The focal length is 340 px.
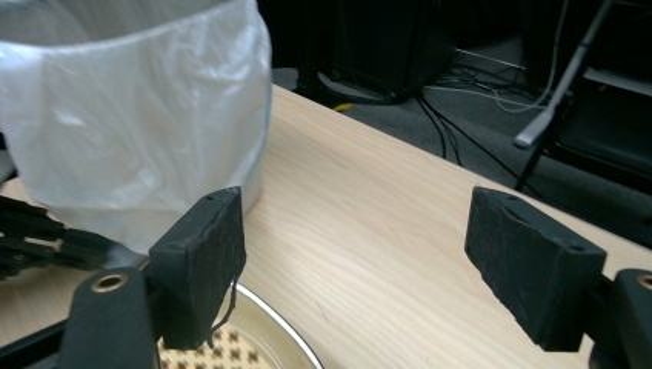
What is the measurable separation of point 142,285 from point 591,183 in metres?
1.775

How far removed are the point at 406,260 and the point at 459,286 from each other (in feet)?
0.197

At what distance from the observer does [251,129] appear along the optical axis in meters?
0.319

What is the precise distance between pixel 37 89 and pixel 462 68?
2.355 m

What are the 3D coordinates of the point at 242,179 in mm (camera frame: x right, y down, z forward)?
(-84, -5, 339)

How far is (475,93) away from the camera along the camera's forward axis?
1.955 m

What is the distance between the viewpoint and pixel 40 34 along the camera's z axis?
0.310m

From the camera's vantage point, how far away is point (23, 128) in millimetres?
218

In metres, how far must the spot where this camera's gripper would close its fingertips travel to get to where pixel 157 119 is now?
0.202

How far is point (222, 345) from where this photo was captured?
0.688 ft

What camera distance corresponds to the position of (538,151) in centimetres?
102.5

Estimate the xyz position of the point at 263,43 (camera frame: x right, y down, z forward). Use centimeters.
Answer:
(-5.6, -12.8, 30.5)

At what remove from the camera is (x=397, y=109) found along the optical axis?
179.2 cm

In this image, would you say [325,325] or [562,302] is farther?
[325,325]

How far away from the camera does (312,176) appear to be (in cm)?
48.1

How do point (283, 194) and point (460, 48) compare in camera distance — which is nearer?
point (283, 194)

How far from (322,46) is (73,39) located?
151.4 centimetres

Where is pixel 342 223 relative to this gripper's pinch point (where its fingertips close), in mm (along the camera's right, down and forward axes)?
(12, 43, 305)

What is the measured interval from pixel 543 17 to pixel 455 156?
0.879 metres

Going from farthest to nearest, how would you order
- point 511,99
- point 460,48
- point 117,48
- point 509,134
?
1. point 460,48
2. point 511,99
3. point 509,134
4. point 117,48

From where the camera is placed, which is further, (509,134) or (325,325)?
(509,134)

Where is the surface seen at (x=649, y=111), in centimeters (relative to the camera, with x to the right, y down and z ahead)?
(99.0, -22.2, 101.6)

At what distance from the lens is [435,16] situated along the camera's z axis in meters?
1.587

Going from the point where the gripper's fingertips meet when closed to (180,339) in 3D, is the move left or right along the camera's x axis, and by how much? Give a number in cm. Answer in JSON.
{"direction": "left", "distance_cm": 3.8}

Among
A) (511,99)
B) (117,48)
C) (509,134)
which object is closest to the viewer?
(117,48)

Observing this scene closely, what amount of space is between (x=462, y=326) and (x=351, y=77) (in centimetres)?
170.7

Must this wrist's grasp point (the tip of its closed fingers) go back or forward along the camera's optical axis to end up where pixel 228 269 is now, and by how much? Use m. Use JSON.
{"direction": "back", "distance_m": 0.028}
